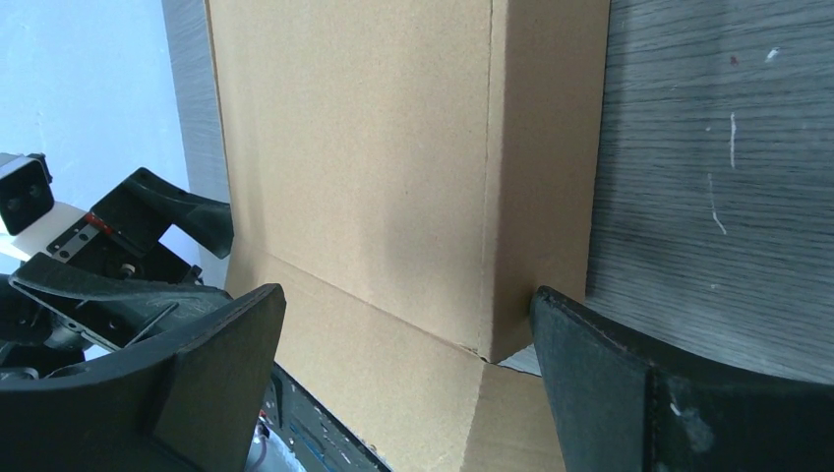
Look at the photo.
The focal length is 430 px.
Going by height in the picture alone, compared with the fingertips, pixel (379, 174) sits higher.
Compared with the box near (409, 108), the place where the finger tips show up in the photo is lower.
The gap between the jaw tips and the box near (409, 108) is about 6.4 cm.
